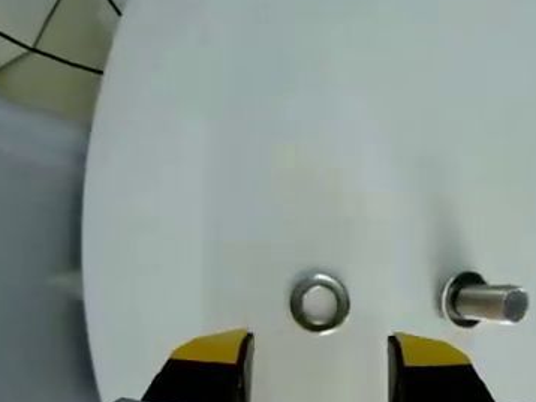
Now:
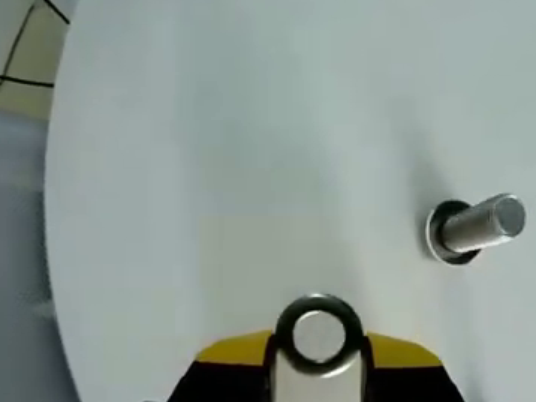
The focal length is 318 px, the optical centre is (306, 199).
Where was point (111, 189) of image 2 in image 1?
[154, 210]
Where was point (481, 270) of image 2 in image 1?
[483, 331]
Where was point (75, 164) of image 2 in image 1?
[117, 176]
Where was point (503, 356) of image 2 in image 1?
out of view
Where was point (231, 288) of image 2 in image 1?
[263, 321]
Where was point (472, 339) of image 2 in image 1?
hidden
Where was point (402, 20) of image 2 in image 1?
[450, 82]
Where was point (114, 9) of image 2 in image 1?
[166, 18]
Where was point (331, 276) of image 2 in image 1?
[354, 323]
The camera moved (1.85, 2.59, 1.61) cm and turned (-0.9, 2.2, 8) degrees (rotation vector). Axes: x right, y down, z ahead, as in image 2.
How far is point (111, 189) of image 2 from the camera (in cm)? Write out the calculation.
Match in image 1: (154, 210)
Lens distortion: too large to triangulate
Estimated depth ≈ 18.2 cm
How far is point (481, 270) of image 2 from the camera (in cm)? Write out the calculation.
Match in image 1: (483, 331)
Lens distortion: too large to triangulate
Estimated depth ≈ 16.2 cm
